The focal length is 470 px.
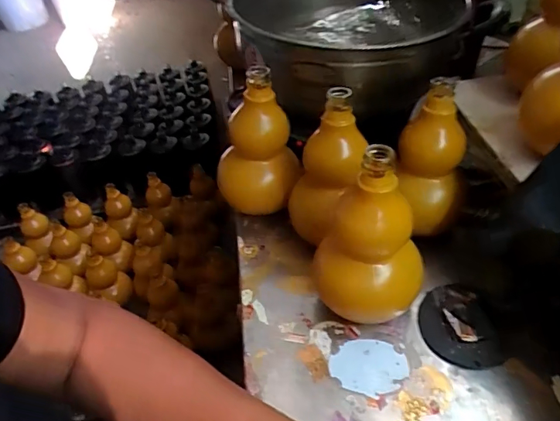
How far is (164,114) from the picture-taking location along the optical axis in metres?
1.374

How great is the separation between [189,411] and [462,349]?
258 mm

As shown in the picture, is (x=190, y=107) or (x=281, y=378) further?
(x=190, y=107)

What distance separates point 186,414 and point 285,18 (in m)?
0.552

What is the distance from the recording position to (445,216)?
20.76 inches

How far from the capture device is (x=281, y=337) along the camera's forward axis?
0.460 meters

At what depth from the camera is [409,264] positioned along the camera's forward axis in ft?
1.404

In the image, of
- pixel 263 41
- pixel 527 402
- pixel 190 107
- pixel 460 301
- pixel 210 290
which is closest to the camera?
pixel 527 402

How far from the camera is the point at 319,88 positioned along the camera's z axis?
56.9cm

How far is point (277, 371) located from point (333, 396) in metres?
0.055

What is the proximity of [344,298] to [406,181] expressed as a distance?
0.513 feet

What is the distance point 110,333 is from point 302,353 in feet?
0.590

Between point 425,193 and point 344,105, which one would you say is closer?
point 344,105

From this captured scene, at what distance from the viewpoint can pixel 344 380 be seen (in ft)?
1.396

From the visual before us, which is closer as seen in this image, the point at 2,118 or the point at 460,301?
the point at 460,301

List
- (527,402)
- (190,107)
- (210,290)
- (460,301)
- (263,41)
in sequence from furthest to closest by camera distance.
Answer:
(190,107)
(210,290)
(263,41)
(460,301)
(527,402)

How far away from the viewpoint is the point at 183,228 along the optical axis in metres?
1.157

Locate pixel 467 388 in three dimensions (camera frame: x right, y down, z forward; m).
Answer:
(0.165, 0.157, 0.418)

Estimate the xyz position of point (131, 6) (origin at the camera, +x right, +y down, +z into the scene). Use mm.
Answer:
(-798, -1097, 2553)

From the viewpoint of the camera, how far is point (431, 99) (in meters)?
0.475

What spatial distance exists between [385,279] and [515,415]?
0.507ft

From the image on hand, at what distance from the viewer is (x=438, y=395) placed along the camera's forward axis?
0.414 m

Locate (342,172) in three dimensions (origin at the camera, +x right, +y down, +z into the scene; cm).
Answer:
(6.3, -3.9, 48.1)
